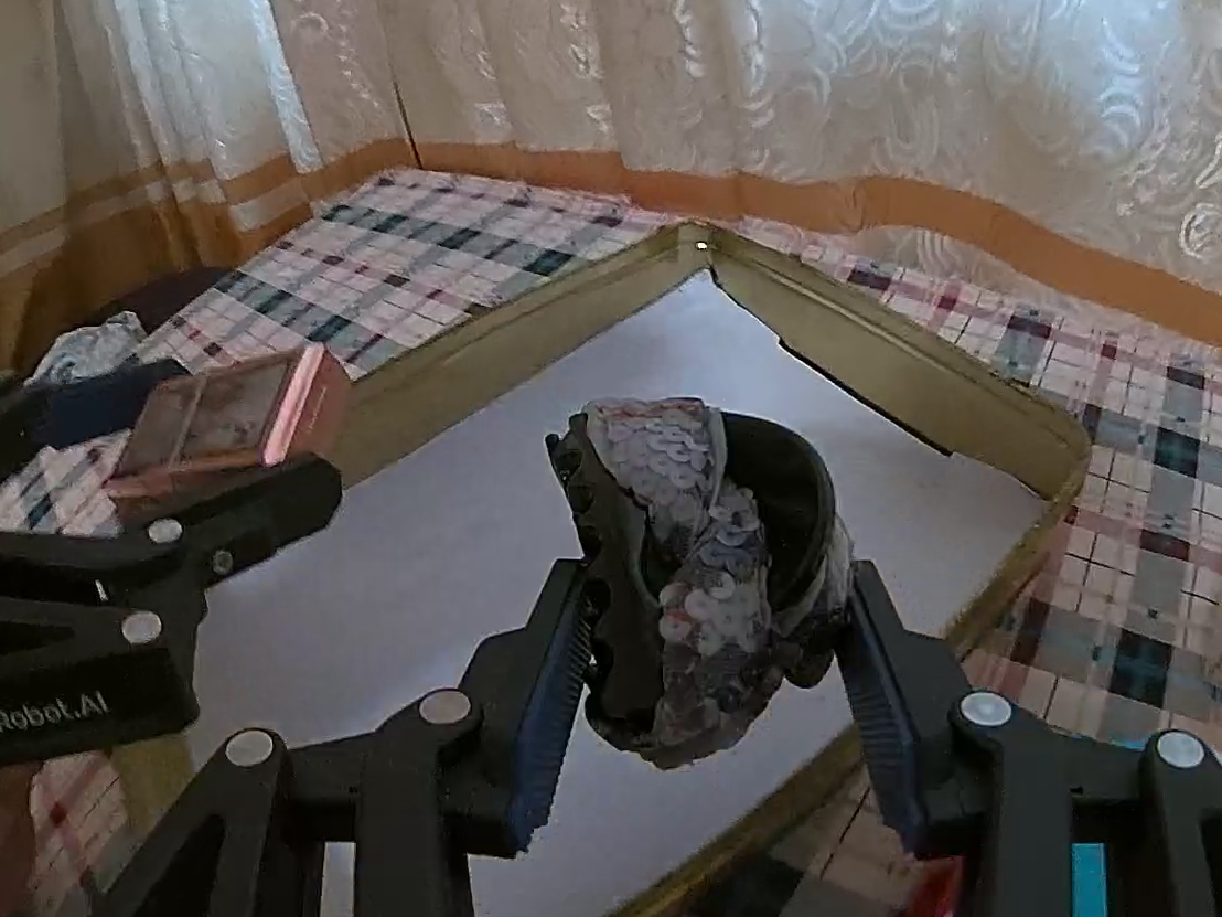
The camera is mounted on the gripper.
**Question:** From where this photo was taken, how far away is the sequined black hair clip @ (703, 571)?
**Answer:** 9.5 cm

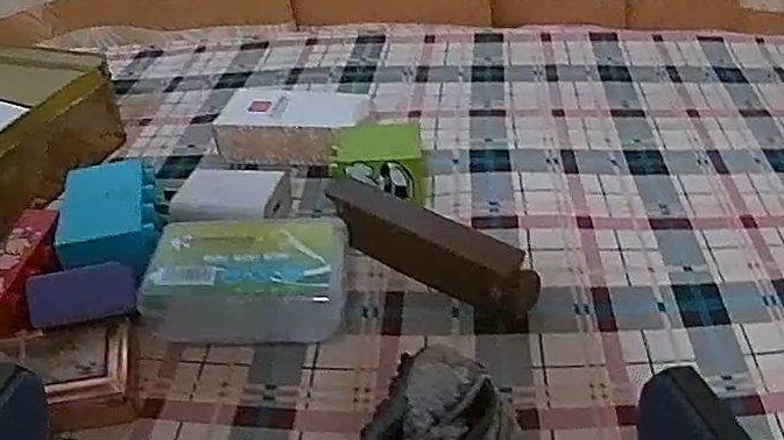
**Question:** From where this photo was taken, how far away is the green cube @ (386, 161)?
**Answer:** 31.9 cm

